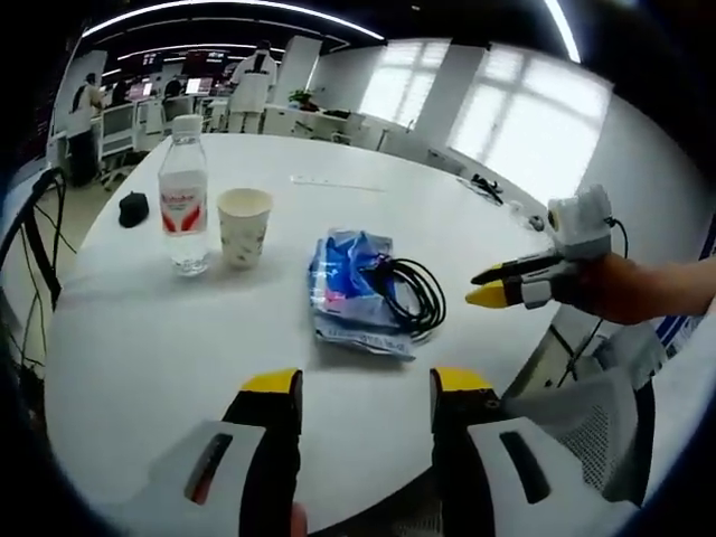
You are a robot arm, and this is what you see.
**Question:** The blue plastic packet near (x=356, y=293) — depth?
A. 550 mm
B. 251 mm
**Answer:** B.

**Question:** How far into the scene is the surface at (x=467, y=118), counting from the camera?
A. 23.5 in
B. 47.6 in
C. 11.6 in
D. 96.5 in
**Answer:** D.

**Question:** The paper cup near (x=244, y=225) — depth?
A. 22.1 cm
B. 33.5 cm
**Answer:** A.

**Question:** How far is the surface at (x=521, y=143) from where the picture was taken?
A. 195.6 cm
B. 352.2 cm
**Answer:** A.

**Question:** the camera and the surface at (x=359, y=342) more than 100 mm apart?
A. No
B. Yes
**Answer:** B.

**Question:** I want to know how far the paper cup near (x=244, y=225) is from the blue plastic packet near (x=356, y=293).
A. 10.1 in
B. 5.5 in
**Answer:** B.

